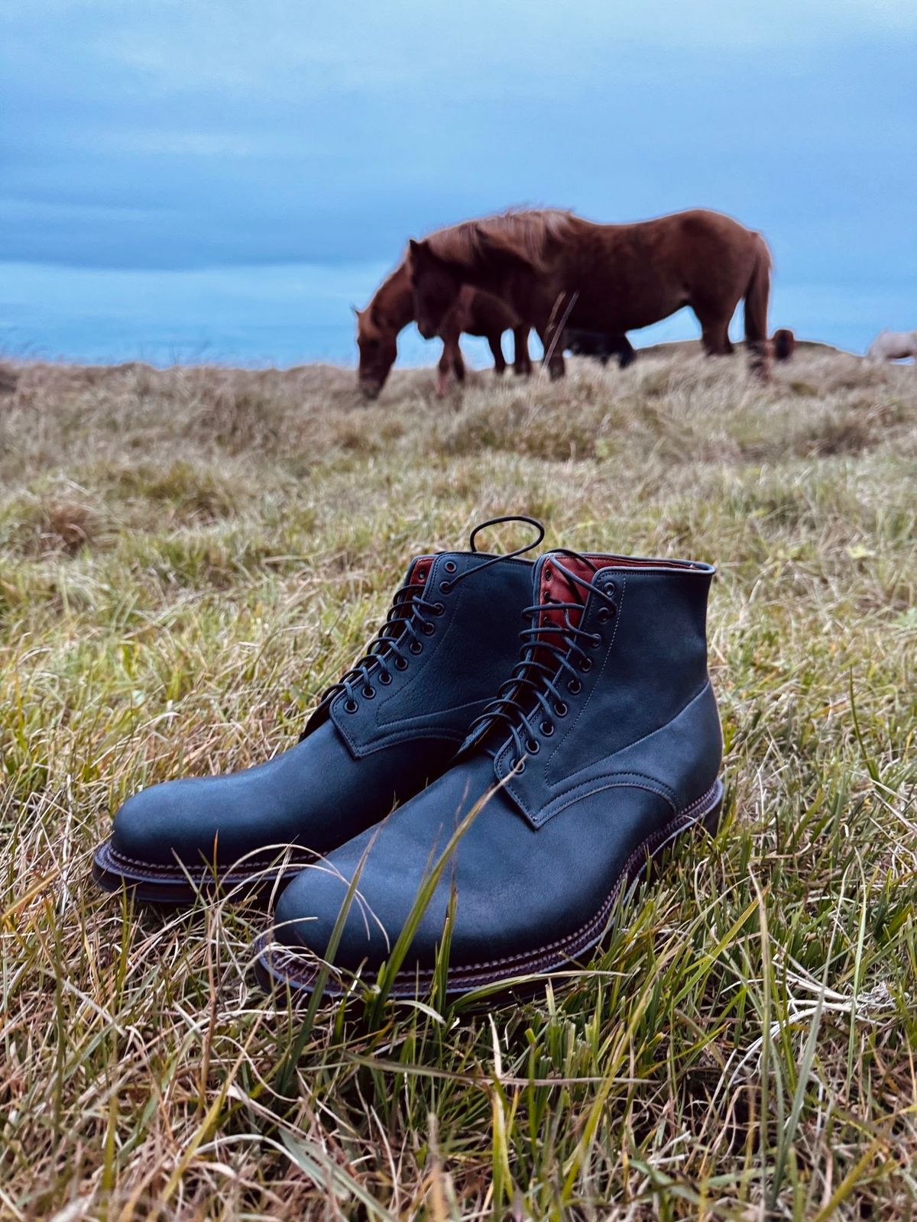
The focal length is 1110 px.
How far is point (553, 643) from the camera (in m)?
0.555
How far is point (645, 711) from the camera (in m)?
0.548
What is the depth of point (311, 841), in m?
0.535
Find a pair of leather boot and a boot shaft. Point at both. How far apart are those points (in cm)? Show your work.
Pair of leather boot: at (461, 779), depth ~ 51.4 cm
Boot shaft: at (611, 684), depth ~ 54.3 cm
Difference in the image plane ~ 8.4 cm
Depth difference = 54.3 - 51.4 = 2.9 cm
Distance = sqrt(difference in the image plane**2 + depth difference**2) = sqrt(8.4**2 + 2.9**2) = 8.9 cm
